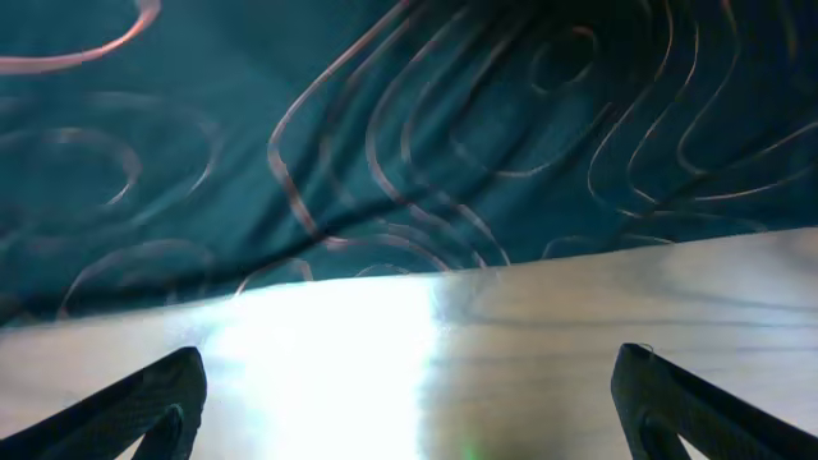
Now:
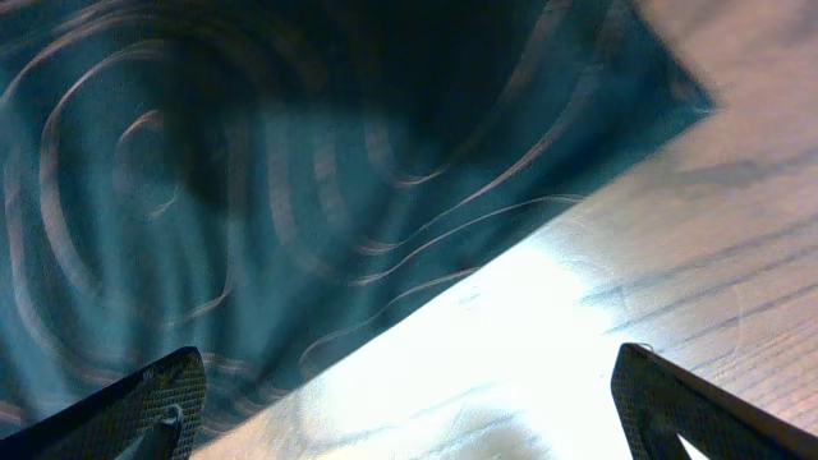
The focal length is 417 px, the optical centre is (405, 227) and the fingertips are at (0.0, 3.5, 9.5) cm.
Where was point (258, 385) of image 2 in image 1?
[498, 248]
